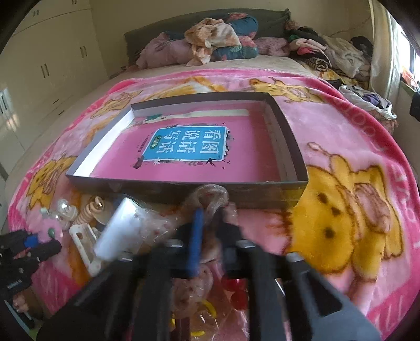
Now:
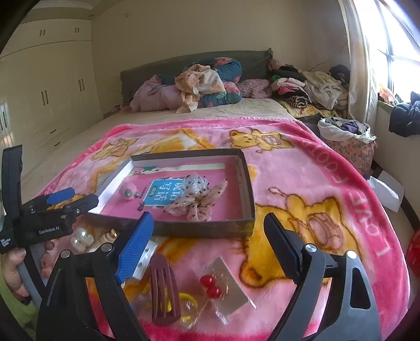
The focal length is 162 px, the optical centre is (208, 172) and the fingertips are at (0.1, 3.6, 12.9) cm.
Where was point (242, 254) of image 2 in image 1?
[283, 235]
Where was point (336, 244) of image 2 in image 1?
[386, 227]
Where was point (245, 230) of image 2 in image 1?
[289, 199]
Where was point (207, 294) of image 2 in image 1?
[232, 302]
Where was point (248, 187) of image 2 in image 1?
[286, 138]
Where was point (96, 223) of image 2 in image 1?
[84, 190]
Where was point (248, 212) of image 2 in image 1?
[291, 172]
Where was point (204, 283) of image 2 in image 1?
[227, 286]
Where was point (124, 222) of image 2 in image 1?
[115, 186]
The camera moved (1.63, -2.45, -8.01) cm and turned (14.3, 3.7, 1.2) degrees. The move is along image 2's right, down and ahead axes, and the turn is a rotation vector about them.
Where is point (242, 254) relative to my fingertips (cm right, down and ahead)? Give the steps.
Match in image 1: (283, 235)
Lens distortion: too large to triangulate
Depth by eye ≈ 19.2 cm
Right of the camera ≈ 4.4 cm
Down from the camera ≈ 10.9 cm
Offset = (right, down, depth) - fingertips = (4.4, 10.9, 19.2) - (0.1, 3.6, 12.9) = (4.3, 7.3, 6.3) cm
If I closed now, would that point be between the fingertips? no
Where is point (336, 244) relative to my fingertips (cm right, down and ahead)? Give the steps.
Match in image 1: (386, 227)
Lens distortion: too large to triangulate
Depth by eye ≈ 16.3 cm
Right of the camera ≈ 18.7 cm
Down from the camera ≈ 10.6 cm
Offset = (right, down, depth) - fingertips = (18.7, 10.6, 16.3) - (0.1, 3.6, 12.9) = (18.6, 7.0, 3.4) cm
If I closed now, would that point be between the fingertips? no
